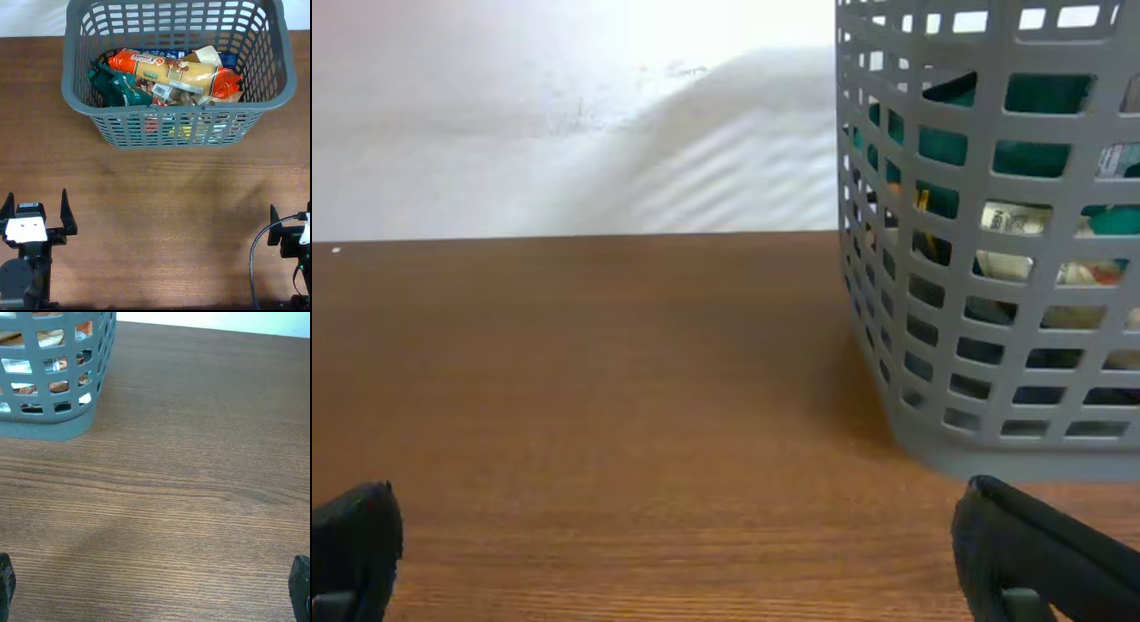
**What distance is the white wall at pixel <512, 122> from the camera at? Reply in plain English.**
Along the camera's viewing axis, the white wall at pixel <512, 122> is 565 mm out.

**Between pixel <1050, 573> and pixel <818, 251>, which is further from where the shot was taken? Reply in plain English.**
Between pixel <818, 251> and pixel <1050, 573>, the object deeper in the scene is pixel <818, 251>.

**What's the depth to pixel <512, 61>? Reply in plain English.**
The distance between the camera and pixel <512, 61> comes out to 534 mm.

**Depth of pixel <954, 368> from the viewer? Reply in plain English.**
The distance from the camera to pixel <954, 368> is 271 mm.

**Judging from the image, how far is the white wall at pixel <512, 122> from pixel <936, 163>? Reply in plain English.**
Measured in 3D, the distance from the white wall at pixel <512, 122> to pixel <936, 163> is 475 mm.

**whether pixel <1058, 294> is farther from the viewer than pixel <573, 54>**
no

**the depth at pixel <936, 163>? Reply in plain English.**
Seen from the camera, pixel <936, 163> lies at a depth of 226 mm.

